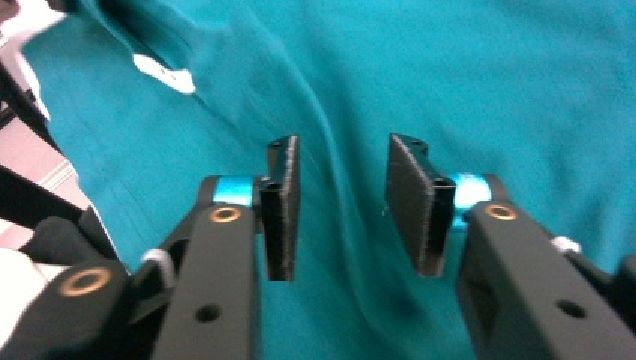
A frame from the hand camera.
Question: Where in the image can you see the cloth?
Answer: (338, 195)

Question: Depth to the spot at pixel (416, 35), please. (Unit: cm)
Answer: 15.7 cm

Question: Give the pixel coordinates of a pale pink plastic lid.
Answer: I can't answer that: there isn't a pale pink plastic lid in the photo.

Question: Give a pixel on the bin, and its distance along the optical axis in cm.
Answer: I can't tell, because I don't see any bin.

